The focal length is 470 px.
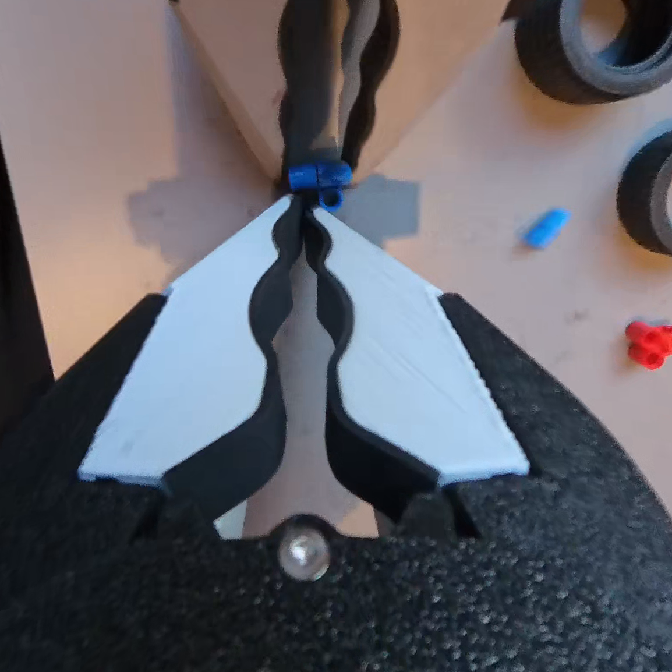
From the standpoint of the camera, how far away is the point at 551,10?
11.6 cm

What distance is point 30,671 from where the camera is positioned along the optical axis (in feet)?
0.16

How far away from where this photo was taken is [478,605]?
54 millimetres

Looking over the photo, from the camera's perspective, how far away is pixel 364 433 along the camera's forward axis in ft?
0.24

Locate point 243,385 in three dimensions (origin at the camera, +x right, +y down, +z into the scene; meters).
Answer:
(-0.016, 0.007, 0.078)

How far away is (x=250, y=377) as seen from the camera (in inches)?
3.12

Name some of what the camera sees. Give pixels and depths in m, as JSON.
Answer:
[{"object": "blue connector", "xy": [318, 176], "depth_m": 0.129}]

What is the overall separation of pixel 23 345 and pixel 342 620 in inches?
10.19

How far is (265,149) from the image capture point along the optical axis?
0.384ft

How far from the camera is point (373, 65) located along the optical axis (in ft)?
0.33

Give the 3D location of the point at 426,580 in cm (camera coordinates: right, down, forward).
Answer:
(0.9, 2.5, 5.6)

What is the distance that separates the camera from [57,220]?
142mm
